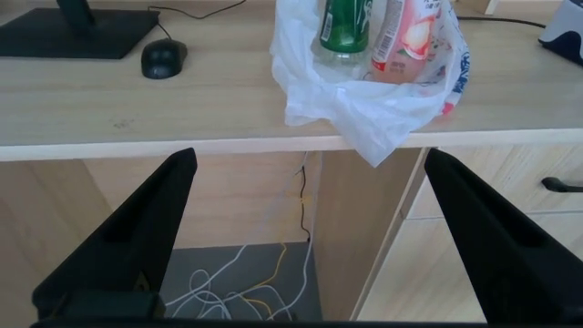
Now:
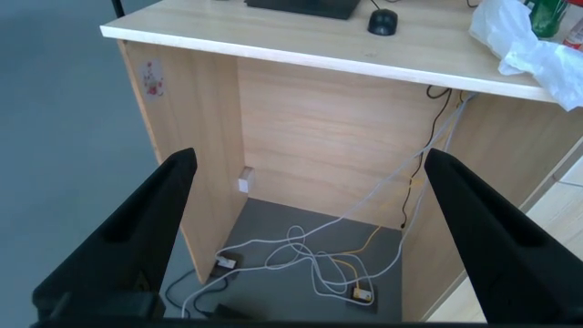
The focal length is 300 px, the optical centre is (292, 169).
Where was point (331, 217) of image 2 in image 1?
[234, 248]
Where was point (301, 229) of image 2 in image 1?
[204, 272]
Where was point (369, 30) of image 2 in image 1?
[143, 73]
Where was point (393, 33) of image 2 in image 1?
[177, 72]
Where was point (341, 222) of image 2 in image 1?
[246, 251]
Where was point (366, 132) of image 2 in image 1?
[239, 158]
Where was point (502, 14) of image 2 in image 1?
[284, 40]
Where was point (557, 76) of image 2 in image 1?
[351, 125]
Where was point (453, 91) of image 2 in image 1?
hidden
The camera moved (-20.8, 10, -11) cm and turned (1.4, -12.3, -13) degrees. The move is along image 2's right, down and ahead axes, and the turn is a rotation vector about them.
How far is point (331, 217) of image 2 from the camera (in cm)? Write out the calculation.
Same point in image 1: (234, 248)
Lens distortion: small
Without the rotation = (234, 248) rotated by (-1.4, 12.3, 13) degrees = (282, 246)
Disparity in x = 282 - 331 = -49 px
Pixels from centre = 282 - 292 = -10 px
Depth = (focal length × move right - pixels from centre × move ahead) / disparity = (300 × (-20.8) - (-10) × (-11)) / (-49) = (-6240 - 110) / (-49) = -6350 / (-49) = 129.6 cm
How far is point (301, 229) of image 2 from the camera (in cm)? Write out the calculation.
Same point in image 1: (204, 272)
Lens distortion: small
Without the rotation = (204, 272) rotated by (-1.4, 12.3, 13) degrees = (249, 261)
Disparity in x = 249 - 301 = -52 px
Pixels from centre = 249 - 292 = -43 px
Depth = (focal length × move right - pixels from centre × move ahead) / disparity = (300 × (-20.8) - (-43) × (-11)) / (-52) = (-6240 - 473) / (-52) = -6713 / (-52) = 129.1 cm
